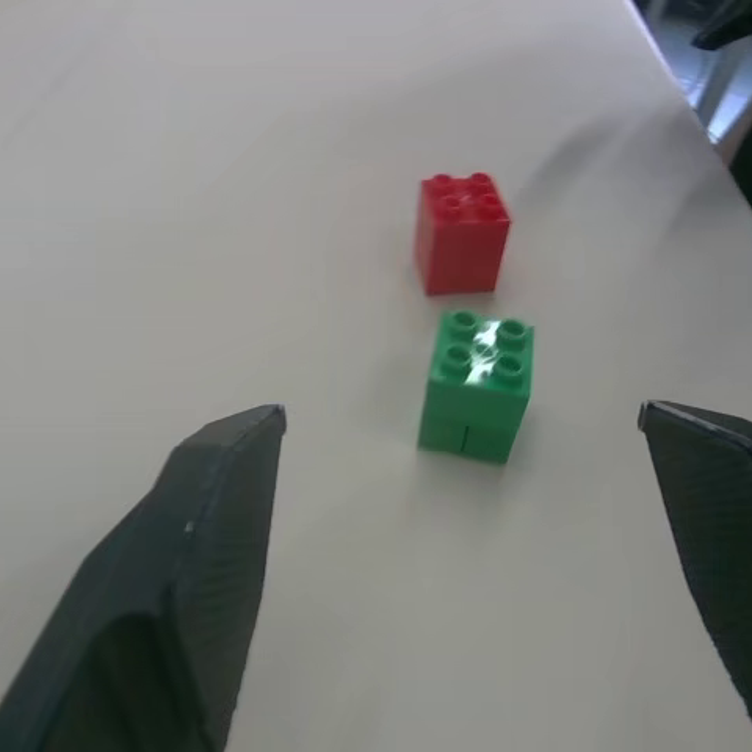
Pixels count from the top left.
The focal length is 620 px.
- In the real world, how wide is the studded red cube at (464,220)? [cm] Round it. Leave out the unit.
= 4
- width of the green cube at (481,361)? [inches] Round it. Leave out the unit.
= 1
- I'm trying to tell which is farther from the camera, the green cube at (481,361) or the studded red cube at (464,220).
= studded red cube
